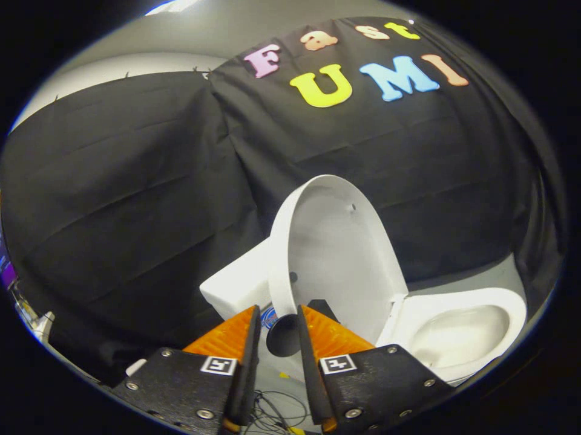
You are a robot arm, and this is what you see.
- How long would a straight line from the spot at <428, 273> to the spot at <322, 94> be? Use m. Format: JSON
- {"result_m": 1.352}
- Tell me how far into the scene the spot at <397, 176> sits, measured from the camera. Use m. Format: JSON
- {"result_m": 0.879}
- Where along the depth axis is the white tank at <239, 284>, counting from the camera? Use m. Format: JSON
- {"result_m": 0.229}
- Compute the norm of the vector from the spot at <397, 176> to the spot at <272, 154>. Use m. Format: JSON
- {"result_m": 0.685}
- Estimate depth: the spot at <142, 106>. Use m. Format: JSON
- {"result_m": 0.705}
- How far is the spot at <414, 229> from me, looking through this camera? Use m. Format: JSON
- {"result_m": 0.911}
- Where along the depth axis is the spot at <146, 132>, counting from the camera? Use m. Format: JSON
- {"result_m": 0.746}
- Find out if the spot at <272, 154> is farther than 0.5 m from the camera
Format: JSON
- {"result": true}
